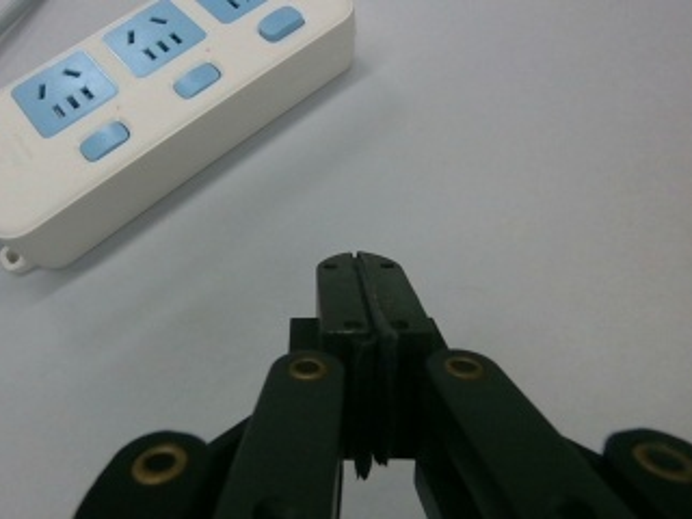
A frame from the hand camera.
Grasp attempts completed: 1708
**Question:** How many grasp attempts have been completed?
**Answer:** 1708 grasp attempts

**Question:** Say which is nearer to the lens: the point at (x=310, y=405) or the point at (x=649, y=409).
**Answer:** point at (x=310, y=405)

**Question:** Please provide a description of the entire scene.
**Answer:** A black gripper with its jaws closed extends from the bottom of the image over a plain, pale surface. In the upper left lies a white power strip with light blue socket panels and matching blue switches, partly cut off by the edge of the frame. The rest of the surface is largely empty.

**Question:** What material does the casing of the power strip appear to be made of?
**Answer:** The casing appears to be made of plastic.

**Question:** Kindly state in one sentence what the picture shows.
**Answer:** The picture shows a closed black gripper above a pale surface, with a white and blue power strip in the upper left.

